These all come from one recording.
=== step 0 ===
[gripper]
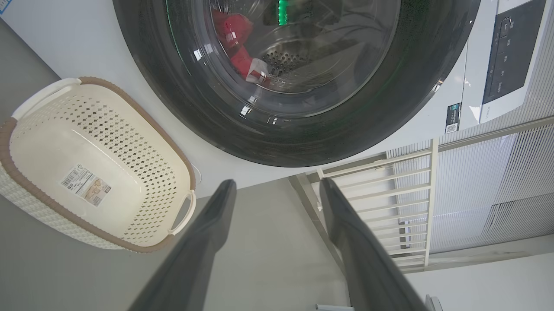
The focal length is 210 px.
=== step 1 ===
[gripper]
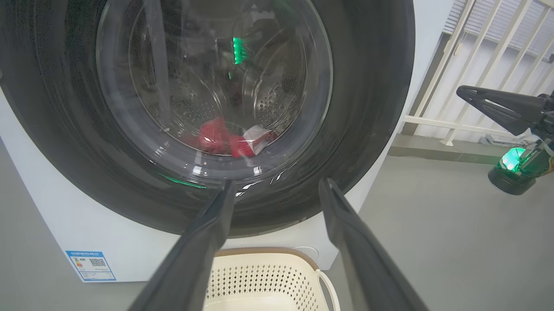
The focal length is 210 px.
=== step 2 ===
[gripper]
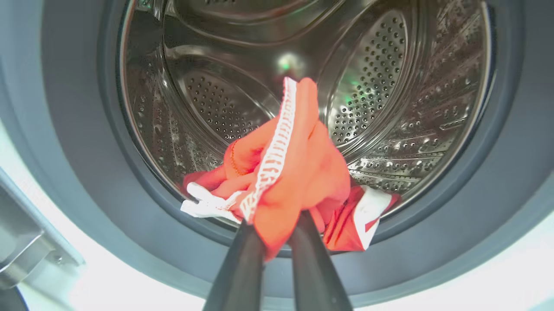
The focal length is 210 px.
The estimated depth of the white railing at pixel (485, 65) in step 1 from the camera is 52.0 inches.
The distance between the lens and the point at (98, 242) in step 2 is 6.8 inches.
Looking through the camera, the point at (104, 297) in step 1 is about 18.1 inches away.
